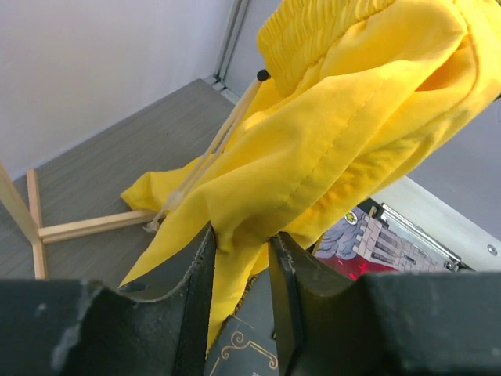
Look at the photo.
Lateral shift needed to align the end effector with the book at x=240, y=352?
Answer: Left: 3 millimetres
